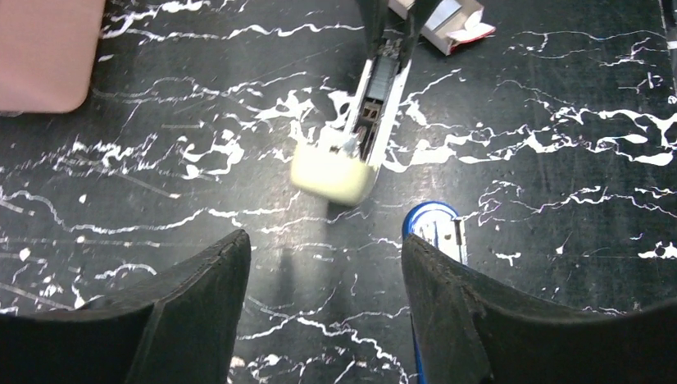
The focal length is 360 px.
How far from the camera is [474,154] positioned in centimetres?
24.4

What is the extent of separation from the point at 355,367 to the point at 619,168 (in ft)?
0.731

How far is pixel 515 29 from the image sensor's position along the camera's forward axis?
0.265 meters

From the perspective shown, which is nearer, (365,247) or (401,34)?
(365,247)

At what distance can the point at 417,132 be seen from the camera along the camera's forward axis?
0.246m

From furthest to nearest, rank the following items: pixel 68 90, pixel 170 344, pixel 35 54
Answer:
pixel 68 90 > pixel 35 54 > pixel 170 344

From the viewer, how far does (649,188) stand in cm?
24.4

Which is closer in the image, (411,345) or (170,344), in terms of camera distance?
(170,344)

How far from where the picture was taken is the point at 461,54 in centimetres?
25.9

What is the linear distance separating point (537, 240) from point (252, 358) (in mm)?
197

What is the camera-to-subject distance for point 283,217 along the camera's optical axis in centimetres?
23.1

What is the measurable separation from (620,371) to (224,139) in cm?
23.4

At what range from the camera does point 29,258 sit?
0.220 meters

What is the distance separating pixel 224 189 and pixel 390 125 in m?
0.117

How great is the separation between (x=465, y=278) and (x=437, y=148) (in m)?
0.162

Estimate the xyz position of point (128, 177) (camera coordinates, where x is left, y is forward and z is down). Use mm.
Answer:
(141, 232, -10)

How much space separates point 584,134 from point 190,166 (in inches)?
10.76

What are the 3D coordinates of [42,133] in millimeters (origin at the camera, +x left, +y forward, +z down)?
(203, 236, -40)

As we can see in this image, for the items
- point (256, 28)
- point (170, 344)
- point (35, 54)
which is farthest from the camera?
point (256, 28)

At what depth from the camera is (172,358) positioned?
75 millimetres

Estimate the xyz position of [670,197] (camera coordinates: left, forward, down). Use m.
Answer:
(-0.226, 0.243, 0.004)

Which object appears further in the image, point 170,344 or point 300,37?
point 300,37

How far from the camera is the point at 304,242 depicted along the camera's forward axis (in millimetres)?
228
